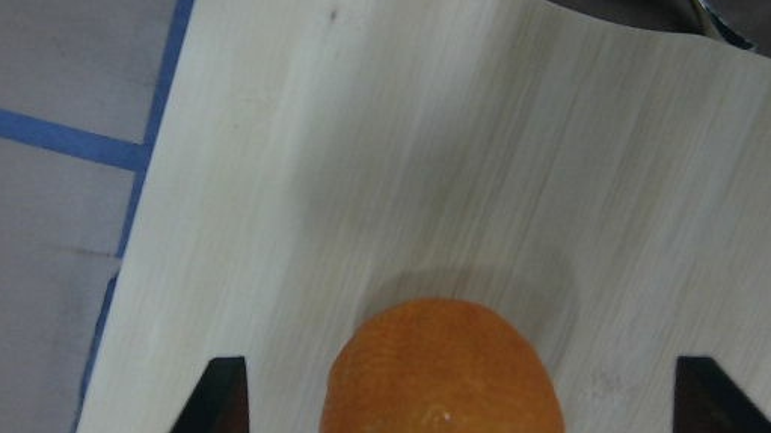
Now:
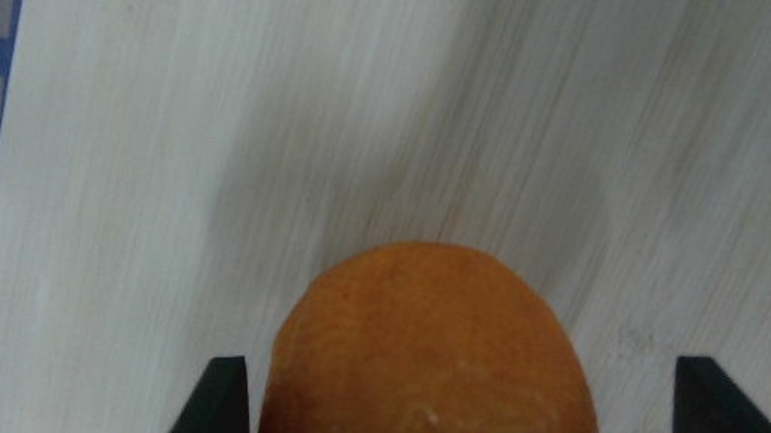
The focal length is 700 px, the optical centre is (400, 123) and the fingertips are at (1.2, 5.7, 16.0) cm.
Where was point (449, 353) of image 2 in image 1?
[458, 372]
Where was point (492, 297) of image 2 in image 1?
[489, 336]
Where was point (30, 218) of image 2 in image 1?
[150, 275]
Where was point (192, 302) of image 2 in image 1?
[265, 343]
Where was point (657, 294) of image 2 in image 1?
[622, 344]
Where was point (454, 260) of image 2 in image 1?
[464, 310]
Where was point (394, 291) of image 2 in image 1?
[420, 330]
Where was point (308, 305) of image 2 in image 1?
[357, 342]
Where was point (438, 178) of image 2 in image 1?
[452, 251]
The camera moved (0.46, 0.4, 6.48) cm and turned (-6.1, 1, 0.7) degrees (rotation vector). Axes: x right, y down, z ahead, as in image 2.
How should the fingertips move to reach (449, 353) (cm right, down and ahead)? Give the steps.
Same point in image 1: (458, 372)
Lens distortion: small
With the camera's turn undone = (458, 372) rotated by (6.1, -1, -0.7) degrees = (447, 290)
Parallax in y = 290 - 353 = -63 px
Pixels from centre = 290 - 123 = 167 px
Depth = (focal length * move down - pixels from centre * move ahead) / parallax = (700 * 0.4 - 167 * 6.48) / (-63) = (280 - 1082.16) / (-63) = -802.16 / (-63) = 12.7 cm
Right of the camera = (x - centre x) * depth / focal length = (449 - 400) * 12.7 / 700 = 0.9 cm
Down from the camera = (y - centre y) * depth / focal length = (353 - 123) * 12.7 / 700 = 4.2 cm
From the fingertips = (right, down, depth) - fingertips = (0.9, 4.2, 12.7) - (1.2, 5.7, 16.0) = (-0.3, -1.5, -3.3) cm
If I closed now, would that point be between the fingertips? no
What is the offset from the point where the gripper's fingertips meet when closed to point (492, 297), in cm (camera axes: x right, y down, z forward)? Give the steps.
Same point in image 1: (489, 336)
Lens distortion: small
With the camera's turn undone = (489, 336) rotated by (6.1, -1, -0.7) degrees = (477, 256)
Parallax in y = 256 - 297 = -41 px
Pixels from centre = 256 - 123 = 133 px
Depth = (focal length * move down - pixels from centre * move ahead) / parallax = (700 * 0.4 - 133 * 6.48) / (-41) = (280 - 861.84) / (-41) = -581.84 / (-41) = 14.2 cm
Right of the camera = (x - centre x) * depth / focal length = (492 - 400) * 14.2 / 700 = 1.9 cm
Down from the camera = (y - centre y) * depth / focal length = (297 - 123) * 14.2 / 700 = 3.5 cm
From the fingertips = (right, down, depth) - fingertips = (1.9, 3.5, 14.2) - (1.2, 5.7, 16.0) = (0.7, -2.2, -1.8) cm
If I closed now, would that point be between the fingertips? no
